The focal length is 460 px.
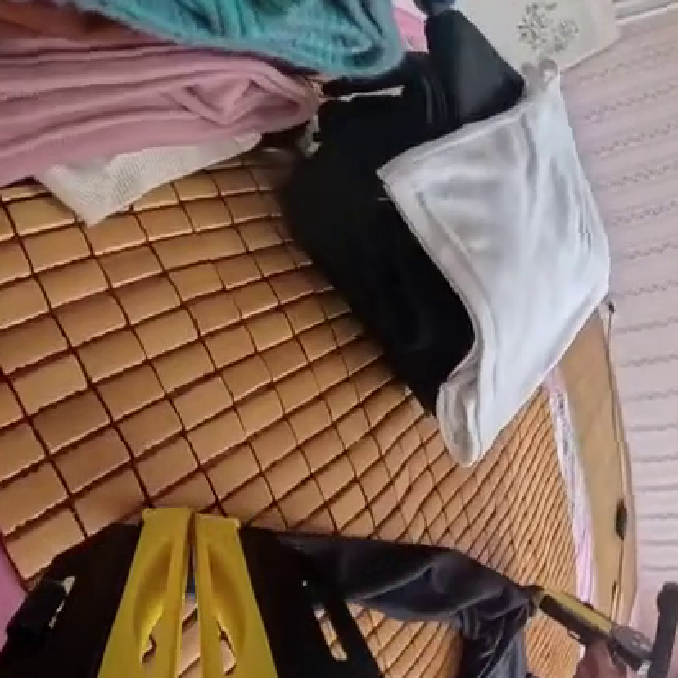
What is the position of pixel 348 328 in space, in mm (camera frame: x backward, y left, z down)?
(-364, -7, -8)

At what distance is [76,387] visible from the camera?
7.58 inches

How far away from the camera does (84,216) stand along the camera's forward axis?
0.704 feet

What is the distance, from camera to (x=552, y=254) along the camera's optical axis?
0.313 meters

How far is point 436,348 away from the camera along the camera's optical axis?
0.305 meters

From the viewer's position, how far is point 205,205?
298mm

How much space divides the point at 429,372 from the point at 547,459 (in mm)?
527

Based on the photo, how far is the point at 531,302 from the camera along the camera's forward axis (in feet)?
0.971

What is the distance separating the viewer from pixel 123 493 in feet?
0.626

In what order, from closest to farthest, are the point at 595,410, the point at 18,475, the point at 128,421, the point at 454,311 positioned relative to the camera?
1. the point at 18,475
2. the point at 128,421
3. the point at 454,311
4. the point at 595,410

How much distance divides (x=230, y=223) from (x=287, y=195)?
5.4 centimetres

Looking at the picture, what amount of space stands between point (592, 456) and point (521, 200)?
0.991 meters

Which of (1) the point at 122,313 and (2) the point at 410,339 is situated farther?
(2) the point at 410,339

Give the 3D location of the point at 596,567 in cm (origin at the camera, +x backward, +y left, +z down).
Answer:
(-98.3, -67.2, 48.0)

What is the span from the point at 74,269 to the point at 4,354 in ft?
0.199

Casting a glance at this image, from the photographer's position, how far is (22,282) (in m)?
0.191

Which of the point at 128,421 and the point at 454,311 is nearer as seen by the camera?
the point at 128,421

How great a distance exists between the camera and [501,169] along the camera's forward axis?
0.269m

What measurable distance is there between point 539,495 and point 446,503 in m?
0.332

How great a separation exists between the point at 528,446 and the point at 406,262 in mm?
475

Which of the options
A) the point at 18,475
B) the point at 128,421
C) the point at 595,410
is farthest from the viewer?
the point at 595,410

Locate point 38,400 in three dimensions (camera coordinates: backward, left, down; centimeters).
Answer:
(-17.7, 13.2, 2.0)

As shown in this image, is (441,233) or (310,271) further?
(310,271)
